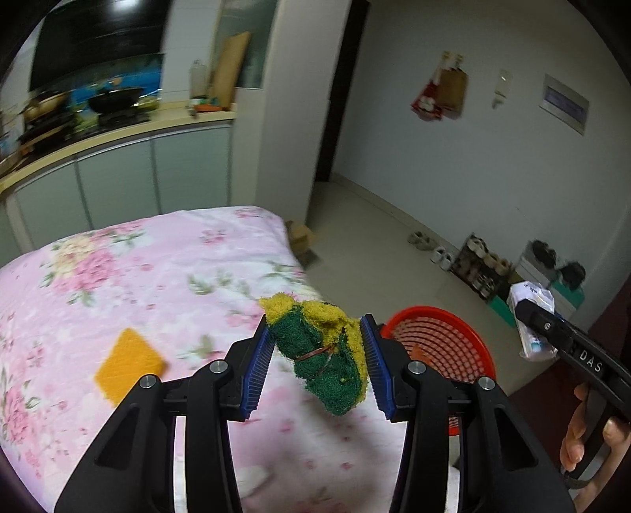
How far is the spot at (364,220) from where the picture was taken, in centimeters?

194.6

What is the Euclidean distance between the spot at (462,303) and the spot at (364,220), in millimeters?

1008

